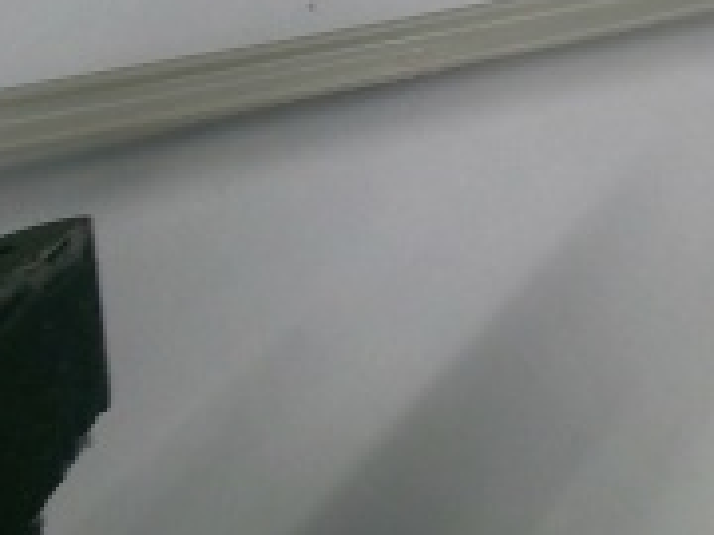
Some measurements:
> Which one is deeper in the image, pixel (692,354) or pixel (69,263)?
Pixel (692,354)
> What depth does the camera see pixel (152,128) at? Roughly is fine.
15 cm
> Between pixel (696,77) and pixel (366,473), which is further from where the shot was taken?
Pixel (696,77)
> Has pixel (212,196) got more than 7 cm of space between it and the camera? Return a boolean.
True
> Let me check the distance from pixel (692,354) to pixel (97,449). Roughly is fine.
10 cm
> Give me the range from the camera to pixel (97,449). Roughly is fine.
13 cm
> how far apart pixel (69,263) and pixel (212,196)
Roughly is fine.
6 cm
